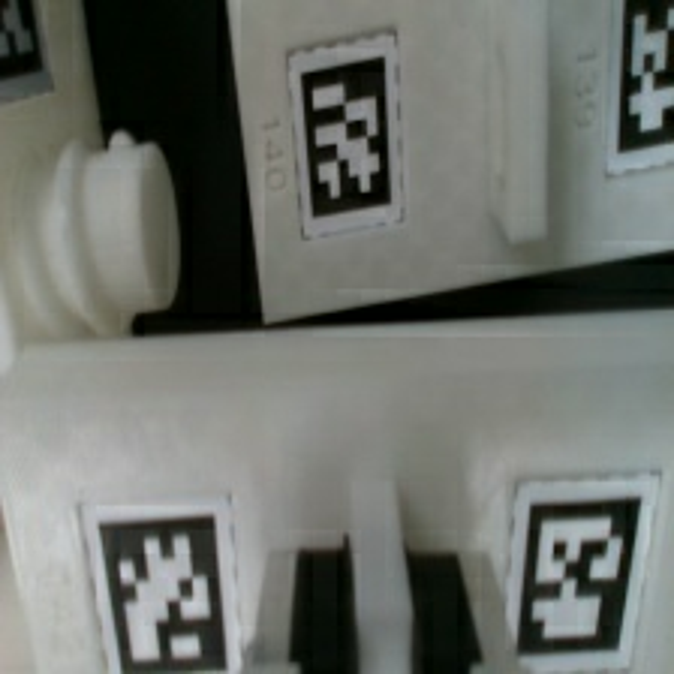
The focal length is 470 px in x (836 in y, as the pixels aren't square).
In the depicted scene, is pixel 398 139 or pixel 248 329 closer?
pixel 398 139

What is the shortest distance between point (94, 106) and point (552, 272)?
12.4 cm

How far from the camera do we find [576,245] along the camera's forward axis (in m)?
0.118

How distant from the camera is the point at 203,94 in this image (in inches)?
4.93

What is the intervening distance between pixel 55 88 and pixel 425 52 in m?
0.084

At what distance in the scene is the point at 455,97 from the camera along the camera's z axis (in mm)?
112

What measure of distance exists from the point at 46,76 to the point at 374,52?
0.073 metres

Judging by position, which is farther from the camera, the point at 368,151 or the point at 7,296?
the point at 368,151

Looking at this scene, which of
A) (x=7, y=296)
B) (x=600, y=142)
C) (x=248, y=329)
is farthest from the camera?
(x=248, y=329)

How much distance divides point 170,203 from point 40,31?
34 mm

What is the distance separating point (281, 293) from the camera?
0.403 ft

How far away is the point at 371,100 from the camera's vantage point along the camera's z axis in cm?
11.3

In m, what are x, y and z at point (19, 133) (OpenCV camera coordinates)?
(-0.066, -0.023, 0.097)

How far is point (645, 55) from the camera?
4.30 inches

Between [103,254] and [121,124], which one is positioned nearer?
[103,254]

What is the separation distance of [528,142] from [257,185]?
0.062 metres

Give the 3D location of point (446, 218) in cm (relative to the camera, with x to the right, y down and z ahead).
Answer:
(2.6, -1.6, 11.8)

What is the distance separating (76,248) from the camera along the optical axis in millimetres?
94

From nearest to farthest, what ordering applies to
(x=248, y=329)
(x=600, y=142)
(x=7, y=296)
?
1. (x=7, y=296)
2. (x=600, y=142)
3. (x=248, y=329)

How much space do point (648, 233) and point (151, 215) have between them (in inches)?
4.58

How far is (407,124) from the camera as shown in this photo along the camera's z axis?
114 millimetres

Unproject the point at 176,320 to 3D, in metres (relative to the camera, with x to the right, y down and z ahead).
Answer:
(-0.048, -0.002, 0.138)

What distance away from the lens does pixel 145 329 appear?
0.454ft
